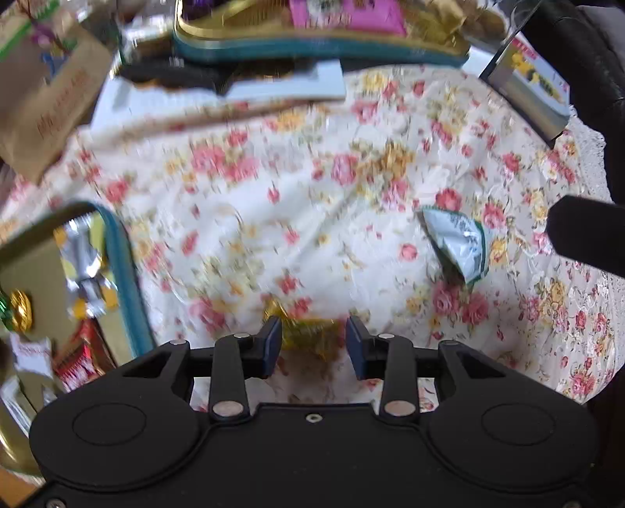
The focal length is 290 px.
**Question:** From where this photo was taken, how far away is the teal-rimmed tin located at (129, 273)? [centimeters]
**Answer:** 17.3 centimeters.

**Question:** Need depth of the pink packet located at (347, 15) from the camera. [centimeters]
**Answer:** 18.7 centimeters.

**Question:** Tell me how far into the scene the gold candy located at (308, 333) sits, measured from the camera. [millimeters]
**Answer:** 190 millimeters.

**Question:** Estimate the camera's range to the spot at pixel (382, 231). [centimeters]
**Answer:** 20.8 centimeters.

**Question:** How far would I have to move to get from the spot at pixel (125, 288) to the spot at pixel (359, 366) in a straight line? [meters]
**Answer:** 0.154 meters.

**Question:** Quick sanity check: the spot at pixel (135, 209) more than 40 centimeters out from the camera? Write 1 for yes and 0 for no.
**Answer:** 0

